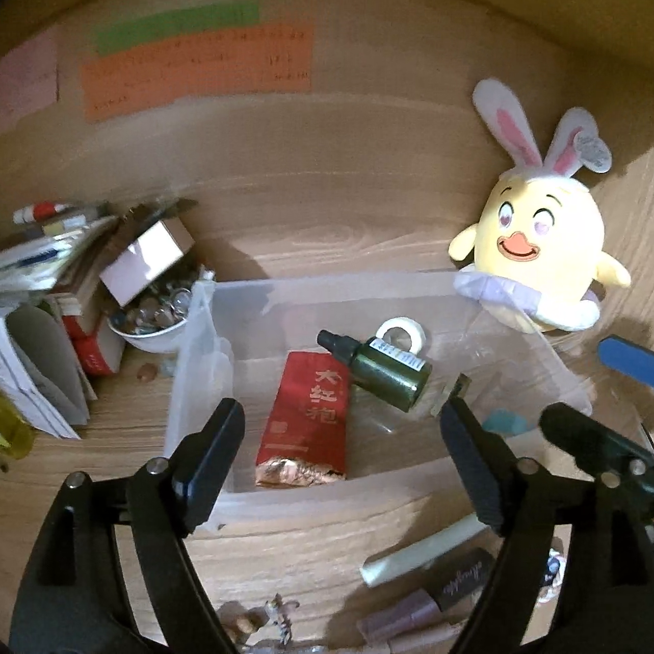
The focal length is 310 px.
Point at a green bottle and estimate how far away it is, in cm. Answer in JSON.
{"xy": [387, 370], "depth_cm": 22.0}
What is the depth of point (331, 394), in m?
0.23
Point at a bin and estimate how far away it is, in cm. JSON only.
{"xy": [201, 342], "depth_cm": 20.1}
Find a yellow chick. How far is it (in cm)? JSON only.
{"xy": [545, 256], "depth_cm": 24.5}
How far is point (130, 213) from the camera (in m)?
0.20
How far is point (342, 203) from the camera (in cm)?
30.5
